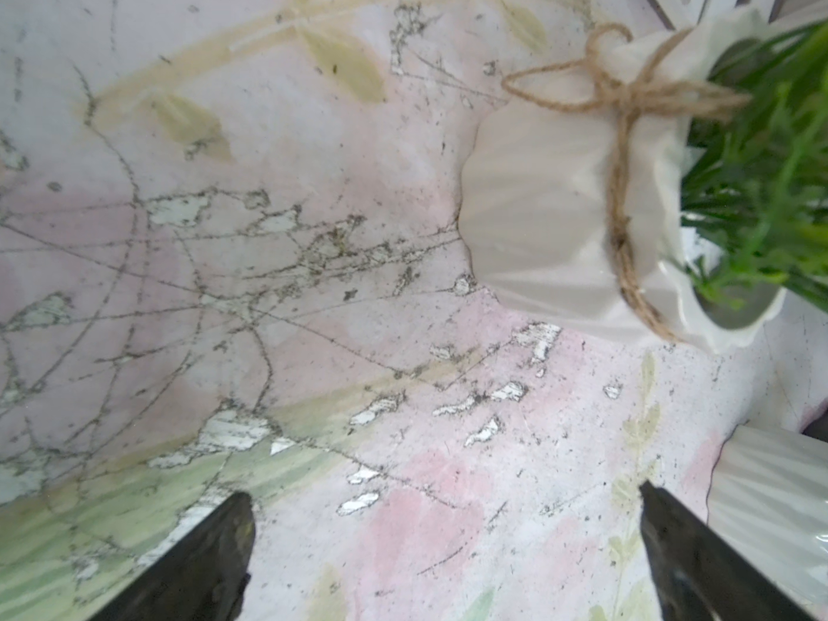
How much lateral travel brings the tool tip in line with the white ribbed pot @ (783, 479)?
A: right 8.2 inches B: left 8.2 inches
A
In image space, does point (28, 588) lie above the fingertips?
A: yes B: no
B
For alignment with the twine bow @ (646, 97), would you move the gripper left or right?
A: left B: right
B
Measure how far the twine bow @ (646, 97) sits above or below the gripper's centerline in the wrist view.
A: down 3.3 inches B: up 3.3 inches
B
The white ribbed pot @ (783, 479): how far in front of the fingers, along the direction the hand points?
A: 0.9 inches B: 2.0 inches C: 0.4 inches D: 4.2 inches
D
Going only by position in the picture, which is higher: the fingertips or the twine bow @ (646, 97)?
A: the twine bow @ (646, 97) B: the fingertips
A
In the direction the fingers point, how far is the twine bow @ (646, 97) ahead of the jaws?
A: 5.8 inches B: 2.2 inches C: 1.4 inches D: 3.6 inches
C
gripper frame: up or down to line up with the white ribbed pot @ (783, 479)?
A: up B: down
B
